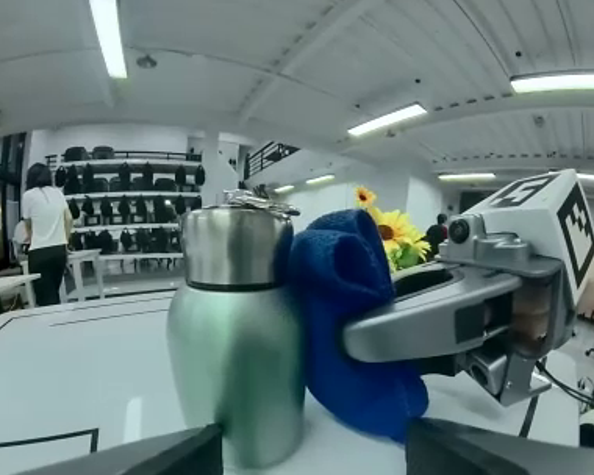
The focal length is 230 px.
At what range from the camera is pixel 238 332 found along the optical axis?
9.4cm

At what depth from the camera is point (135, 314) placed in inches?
12.18

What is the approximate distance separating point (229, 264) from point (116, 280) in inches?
162.81

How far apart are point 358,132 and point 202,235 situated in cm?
358.9

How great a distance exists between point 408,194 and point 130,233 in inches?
183.67

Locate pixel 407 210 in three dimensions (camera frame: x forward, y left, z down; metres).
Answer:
(4.459, -2.143, -0.611)

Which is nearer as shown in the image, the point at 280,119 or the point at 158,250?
the point at 158,250

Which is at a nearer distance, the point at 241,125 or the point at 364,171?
the point at 241,125

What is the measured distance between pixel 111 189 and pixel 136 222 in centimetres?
53.3

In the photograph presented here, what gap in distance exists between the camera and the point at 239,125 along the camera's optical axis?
12.907 feet

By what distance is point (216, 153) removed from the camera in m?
3.890

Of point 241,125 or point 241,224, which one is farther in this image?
point 241,125

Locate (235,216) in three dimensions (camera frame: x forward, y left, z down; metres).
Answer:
(0.101, 0.026, -0.009)

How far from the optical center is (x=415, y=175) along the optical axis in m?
4.459

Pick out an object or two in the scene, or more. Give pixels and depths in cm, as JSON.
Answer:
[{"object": "bottle", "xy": [230, 353], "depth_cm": 9.2}]

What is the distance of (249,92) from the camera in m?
3.273

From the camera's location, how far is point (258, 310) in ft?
0.327

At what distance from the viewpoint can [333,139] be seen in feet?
15.010
